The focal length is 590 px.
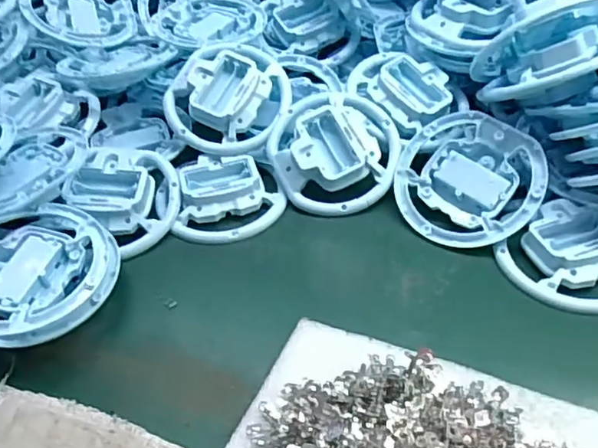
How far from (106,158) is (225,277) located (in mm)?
136

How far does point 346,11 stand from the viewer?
553 millimetres

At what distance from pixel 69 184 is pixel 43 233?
0.164 ft

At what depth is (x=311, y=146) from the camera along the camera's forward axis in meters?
0.457

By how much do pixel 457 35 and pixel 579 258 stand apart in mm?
219

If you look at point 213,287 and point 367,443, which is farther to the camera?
point 213,287

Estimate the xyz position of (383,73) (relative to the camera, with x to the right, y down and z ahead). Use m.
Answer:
(0.070, -0.125, 0.491)

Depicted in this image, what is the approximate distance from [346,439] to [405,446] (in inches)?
1.15

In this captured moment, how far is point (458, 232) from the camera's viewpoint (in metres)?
0.425

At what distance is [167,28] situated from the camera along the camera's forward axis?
0.564 meters

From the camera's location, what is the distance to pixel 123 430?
0.329 meters

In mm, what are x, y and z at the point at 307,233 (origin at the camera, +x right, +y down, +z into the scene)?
(6, 7, 443)

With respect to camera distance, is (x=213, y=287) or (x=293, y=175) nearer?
(x=213, y=287)

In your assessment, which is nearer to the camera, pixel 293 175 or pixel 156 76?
pixel 293 175

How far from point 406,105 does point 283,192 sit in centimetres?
12.4

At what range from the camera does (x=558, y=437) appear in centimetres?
30.7

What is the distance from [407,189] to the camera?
44.8cm

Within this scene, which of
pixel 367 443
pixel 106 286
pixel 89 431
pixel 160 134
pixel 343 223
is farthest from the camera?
pixel 160 134

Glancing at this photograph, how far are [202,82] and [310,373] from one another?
266mm

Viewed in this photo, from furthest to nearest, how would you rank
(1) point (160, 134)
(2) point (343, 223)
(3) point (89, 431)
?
1. (1) point (160, 134)
2. (2) point (343, 223)
3. (3) point (89, 431)

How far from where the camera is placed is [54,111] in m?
0.507

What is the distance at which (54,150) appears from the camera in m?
0.467

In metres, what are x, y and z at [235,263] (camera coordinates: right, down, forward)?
(-0.046, 0.029, 0.428)
